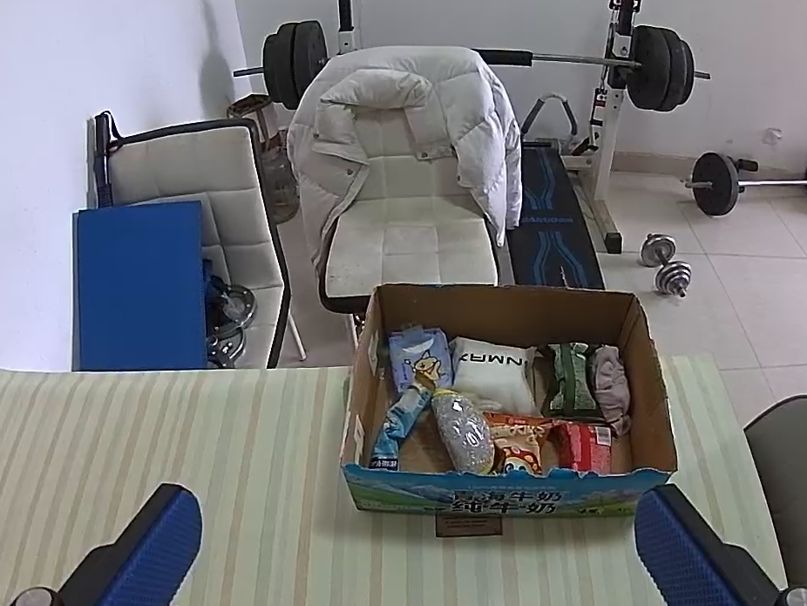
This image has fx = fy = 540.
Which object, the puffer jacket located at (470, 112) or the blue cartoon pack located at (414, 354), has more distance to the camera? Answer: puffer jacket
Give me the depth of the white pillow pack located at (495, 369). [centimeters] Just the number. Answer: 62.0
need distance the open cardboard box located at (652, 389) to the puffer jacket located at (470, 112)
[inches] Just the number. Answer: 37.7
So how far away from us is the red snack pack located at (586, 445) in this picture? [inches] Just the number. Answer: 22.3
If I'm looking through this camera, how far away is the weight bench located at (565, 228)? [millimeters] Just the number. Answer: 1758
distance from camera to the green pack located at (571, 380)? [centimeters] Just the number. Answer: 61.6
